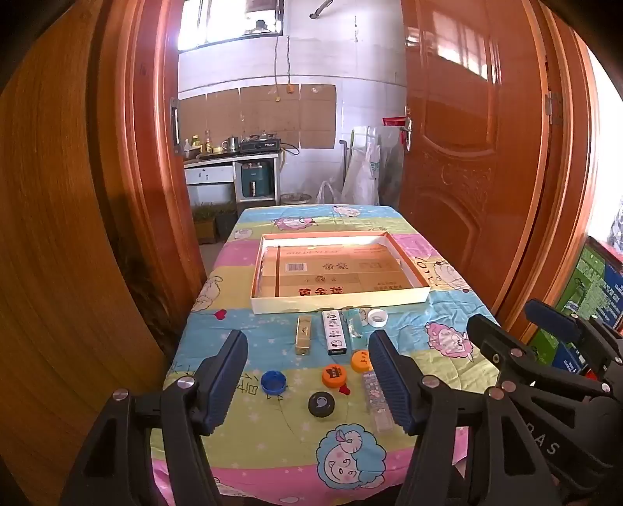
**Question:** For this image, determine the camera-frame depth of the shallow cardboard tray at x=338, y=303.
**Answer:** About 373 mm from the camera.

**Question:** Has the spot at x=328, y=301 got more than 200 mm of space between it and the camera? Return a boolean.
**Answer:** true

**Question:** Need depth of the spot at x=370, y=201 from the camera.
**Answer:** I'd estimate 1609 mm.

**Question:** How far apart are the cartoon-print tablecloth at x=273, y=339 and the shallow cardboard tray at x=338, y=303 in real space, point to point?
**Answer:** Roughly 117 mm in a straight line.

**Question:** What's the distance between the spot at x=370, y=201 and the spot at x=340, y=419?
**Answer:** Around 1583 mm, point to point.

